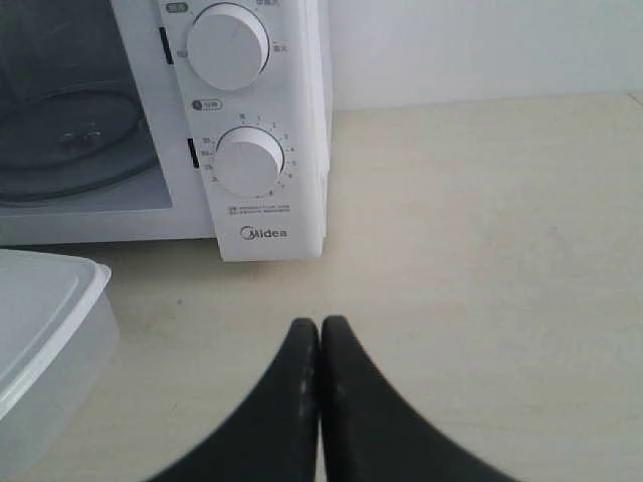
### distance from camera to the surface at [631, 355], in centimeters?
The camera is 30.4 centimeters from the surface at [631, 355].

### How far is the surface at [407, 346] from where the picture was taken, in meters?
Its depth is about 0.324 meters.

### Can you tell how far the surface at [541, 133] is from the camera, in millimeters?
Roughly 557 millimeters from the viewpoint.

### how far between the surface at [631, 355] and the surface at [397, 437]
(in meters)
My estimate is 0.299 meters.

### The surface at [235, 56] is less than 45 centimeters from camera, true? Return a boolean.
true

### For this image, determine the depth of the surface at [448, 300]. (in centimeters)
The camera is 35.5 centimeters from the surface at [448, 300].

